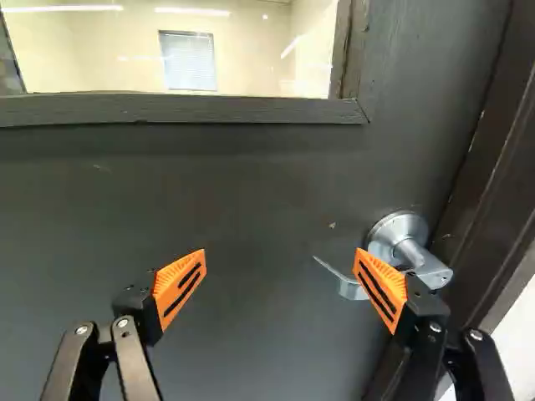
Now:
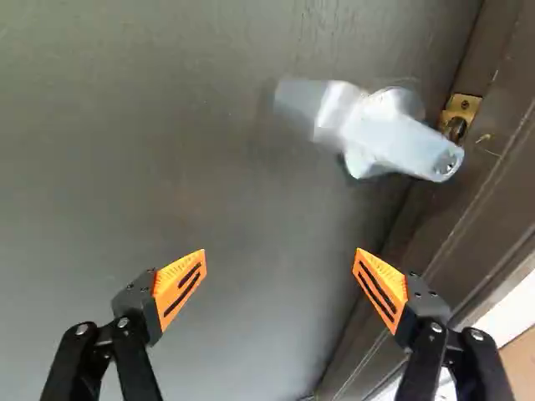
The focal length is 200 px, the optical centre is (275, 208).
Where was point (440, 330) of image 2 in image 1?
on the gripper
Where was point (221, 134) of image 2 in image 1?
[285, 237]
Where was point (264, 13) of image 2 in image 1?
[314, 188]
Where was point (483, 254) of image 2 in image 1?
[457, 313]
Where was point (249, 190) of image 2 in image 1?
[296, 265]
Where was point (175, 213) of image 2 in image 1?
[252, 278]
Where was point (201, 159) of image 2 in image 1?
[272, 249]
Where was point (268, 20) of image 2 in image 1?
[315, 190]
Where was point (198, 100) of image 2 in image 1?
[277, 224]
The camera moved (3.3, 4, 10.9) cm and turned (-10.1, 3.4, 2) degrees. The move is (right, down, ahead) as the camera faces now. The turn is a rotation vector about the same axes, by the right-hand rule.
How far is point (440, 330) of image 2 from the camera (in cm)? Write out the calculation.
Same point in image 1: it moves with the camera, so can't triangulate
Depth ≈ 10.1 cm
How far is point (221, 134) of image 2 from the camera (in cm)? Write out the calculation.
Same point in image 1: (285, 237)
Lens distortion: small
With the camera's turn undone = (285, 237) rotated by (10.1, -3.4, -2) degrees = (273, 201)
Shift in y = 201 − 134 = 67 px
Pixels from centre = 201 − 208 = -7 px
Depth = (focal length × move down − pixels from centre × move ahead) ÷ shift = (200 × 4 − (-7) × 10.9) ÷ 67 = (800 − (-76.3)) ÷ 67 = 876.3 ÷ 67 = 13.1 cm
